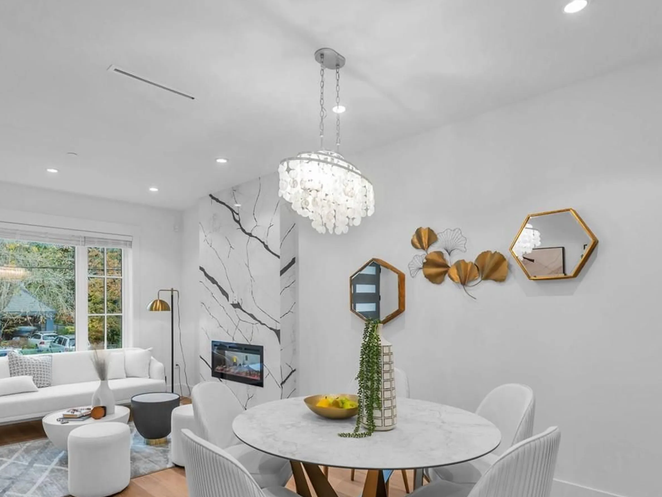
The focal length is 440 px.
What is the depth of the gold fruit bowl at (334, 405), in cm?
206.4
